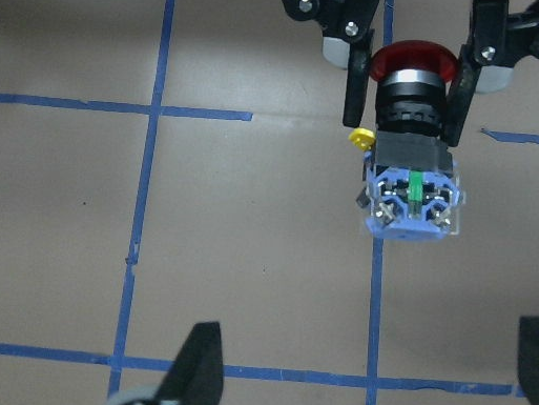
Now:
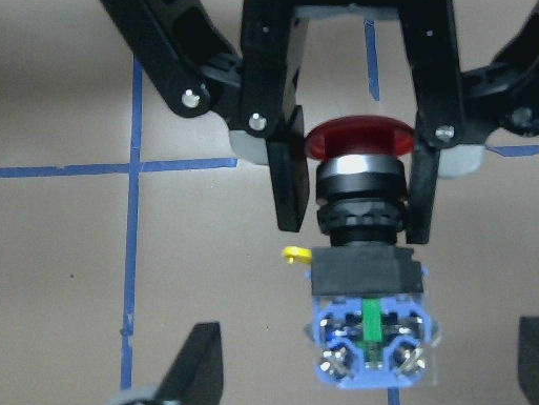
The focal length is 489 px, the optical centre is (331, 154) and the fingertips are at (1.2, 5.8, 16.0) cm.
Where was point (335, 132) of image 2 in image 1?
[396, 53]
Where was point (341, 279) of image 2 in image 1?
[396, 155]
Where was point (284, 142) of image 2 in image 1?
[364, 51]
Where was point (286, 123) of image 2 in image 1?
[368, 36]
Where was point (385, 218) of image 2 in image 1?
[430, 118]
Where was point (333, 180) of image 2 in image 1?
[394, 86]
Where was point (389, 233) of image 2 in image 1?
[432, 130]
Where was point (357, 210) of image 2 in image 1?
[412, 109]
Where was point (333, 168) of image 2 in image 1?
[394, 78]
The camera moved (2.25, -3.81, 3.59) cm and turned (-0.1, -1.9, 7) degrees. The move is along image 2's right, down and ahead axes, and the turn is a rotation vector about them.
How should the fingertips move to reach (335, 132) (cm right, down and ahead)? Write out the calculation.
In image 1: (396, 53)
Lens distortion: small
Without the rotation = (396, 53) rotated by (0.1, 1.9, -7) degrees = (400, 43)
Shift in y = 43 - 132 = -89 px
Pixels from centre = 43 - 154 = -111 px
Depth = (focal length × move down - pixels from centre × move ahead) / shift = (489 × (-3.81) - (-111) × 3.59) / (-89) = (-1863.09 - (-398.49)) / (-89) = -1464.6 / (-89) = 16.5 cm
Right of the camera = (x - centre x) × depth / focal length = (335 - 331) × 16.5 / 489 = 0.1 cm
Down from the camera = (y - centre y) × depth / focal length = (132 - 154) × 16.5 / 489 = -0.7 cm
Offset = (right, down, depth) - fingertips = (0.1, -0.7, 16.5) - (1.2, 5.8, 16.0) = (-1.1, -6.5, 0.5) cm
If I closed now, would that point be between the fingertips? no
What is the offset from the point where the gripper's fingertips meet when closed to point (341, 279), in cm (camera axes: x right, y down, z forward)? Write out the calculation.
In image 1: (396, 155)
Lens distortion: small
Without the rotation = (396, 155) rotated by (0.1, 1.9, -7) degrees = (412, 145)
Shift in y = 145 - 279 = -134 px
Pixels from centre = 145 - 154 = -9 px
Depth = (focal length × move down - pixels from centre × move ahead) / shift = (489 × (-3.81) - (-9) × 3.59) / (-134) = (-1863.09 - (-32.31)) / (-134) = -1830.78 / (-134) = 13.7 cm
Right of the camera = (x - centre x) × depth / focal length = (341 - 331) × 13.7 / 489 = 0.3 cm
Down from the camera = (y - centre y) × depth / focal length = (279 - 154) × 13.7 / 489 = 3.5 cm
Offset = (right, down, depth) - fingertips = (0.3, 3.5, 13.7) - (1.2, 5.8, 16.0) = (-0.9, -2.3, -2.3) cm
If I closed now, would that point be between the fingertips? no
